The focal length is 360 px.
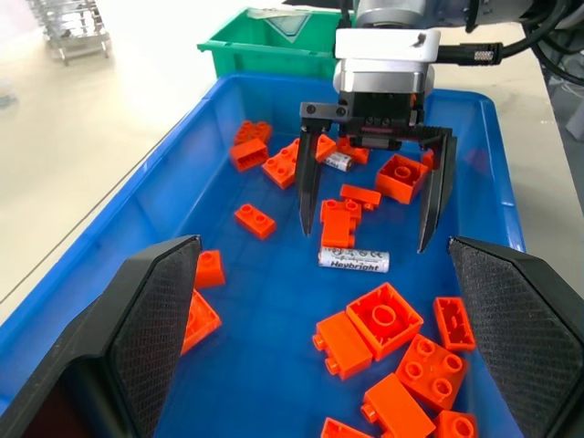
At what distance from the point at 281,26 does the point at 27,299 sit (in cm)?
38.3

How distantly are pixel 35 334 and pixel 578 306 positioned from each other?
8.13 inches

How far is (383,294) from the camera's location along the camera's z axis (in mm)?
209

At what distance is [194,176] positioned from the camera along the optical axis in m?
0.285

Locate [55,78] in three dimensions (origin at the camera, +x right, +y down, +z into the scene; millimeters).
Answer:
(-325, -199, 489)

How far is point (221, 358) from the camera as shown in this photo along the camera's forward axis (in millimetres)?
204

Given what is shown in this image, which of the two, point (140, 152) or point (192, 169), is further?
point (140, 152)

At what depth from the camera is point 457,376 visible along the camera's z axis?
0.594 feet

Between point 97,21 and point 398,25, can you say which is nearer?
point 398,25

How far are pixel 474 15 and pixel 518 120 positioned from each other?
0.216 metres

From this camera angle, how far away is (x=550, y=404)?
62 millimetres

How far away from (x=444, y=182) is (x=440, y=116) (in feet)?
0.370

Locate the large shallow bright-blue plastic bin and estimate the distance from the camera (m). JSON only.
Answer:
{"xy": [176, 196], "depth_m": 0.266}

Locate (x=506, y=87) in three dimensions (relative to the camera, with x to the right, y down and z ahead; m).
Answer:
(0.262, -0.164, 0.431)

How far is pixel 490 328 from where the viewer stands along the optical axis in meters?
0.082

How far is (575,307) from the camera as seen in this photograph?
6.4 centimetres

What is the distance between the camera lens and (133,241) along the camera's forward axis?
227 millimetres

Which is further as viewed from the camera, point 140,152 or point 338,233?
point 140,152
